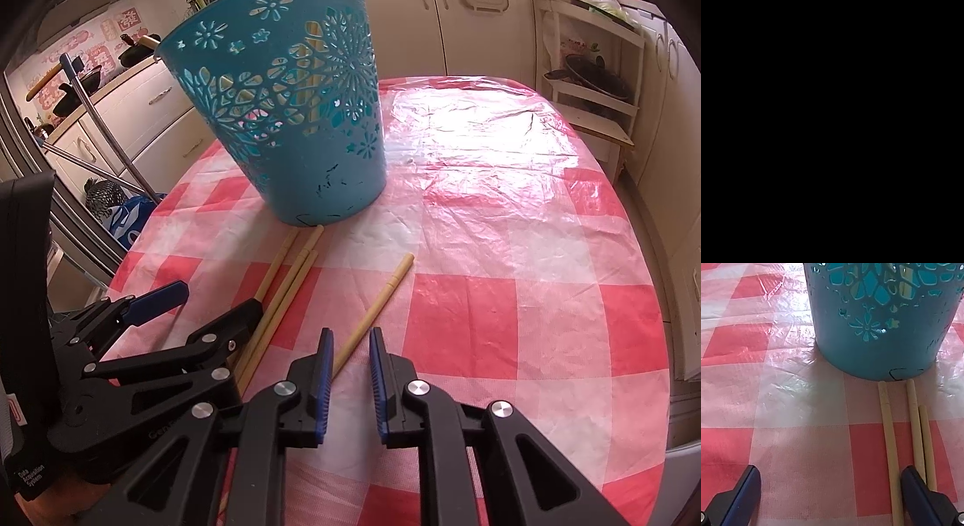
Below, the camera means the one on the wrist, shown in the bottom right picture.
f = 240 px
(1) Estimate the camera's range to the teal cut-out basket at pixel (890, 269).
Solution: about 3.8 inches
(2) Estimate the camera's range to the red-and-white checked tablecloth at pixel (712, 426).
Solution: about 5.5 inches
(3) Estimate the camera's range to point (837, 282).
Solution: about 4.6 inches
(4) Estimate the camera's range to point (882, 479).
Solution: about 4.7 inches
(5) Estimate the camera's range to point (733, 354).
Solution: about 7.1 inches
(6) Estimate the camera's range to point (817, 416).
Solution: about 5.7 inches
